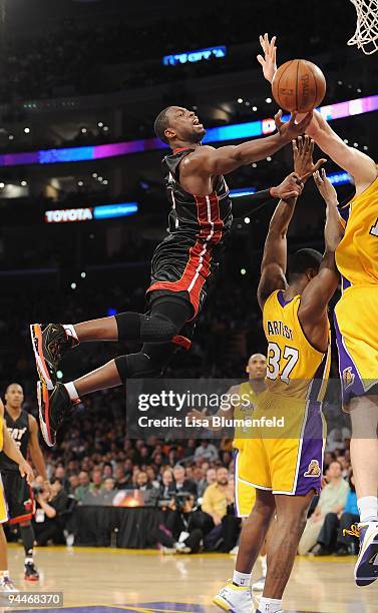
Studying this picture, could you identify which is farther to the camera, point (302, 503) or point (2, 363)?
point (2, 363)

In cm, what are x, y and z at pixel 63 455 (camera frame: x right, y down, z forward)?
(-279, 331, 1889)

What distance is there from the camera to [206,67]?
28.2m

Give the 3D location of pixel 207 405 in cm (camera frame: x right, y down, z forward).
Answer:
(37, 201, 1727)

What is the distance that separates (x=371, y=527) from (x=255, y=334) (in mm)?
19377

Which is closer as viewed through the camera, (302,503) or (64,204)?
(302,503)

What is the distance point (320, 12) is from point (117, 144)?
8.06 m

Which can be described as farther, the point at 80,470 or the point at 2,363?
the point at 2,363

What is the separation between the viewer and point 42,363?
557 cm

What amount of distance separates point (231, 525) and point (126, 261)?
1756cm

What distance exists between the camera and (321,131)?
5098 mm

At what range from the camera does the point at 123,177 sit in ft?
107

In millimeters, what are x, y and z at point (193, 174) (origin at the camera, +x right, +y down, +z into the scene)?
(27, -874, 5637)

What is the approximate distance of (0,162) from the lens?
31.5 meters

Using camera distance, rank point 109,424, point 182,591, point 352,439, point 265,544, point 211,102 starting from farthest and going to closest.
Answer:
point 211,102 > point 109,424 > point 265,544 > point 182,591 > point 352,439

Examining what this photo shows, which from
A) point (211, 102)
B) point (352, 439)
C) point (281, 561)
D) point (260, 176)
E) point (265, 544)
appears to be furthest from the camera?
point (211, 102)

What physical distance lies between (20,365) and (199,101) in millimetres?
10910

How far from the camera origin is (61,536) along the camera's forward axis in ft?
47.8

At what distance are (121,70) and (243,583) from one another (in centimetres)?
2938

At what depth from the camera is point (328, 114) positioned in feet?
77.9

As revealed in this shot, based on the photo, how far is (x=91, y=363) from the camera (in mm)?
25156

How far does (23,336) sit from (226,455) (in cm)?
1423

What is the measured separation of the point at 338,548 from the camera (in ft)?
40.0
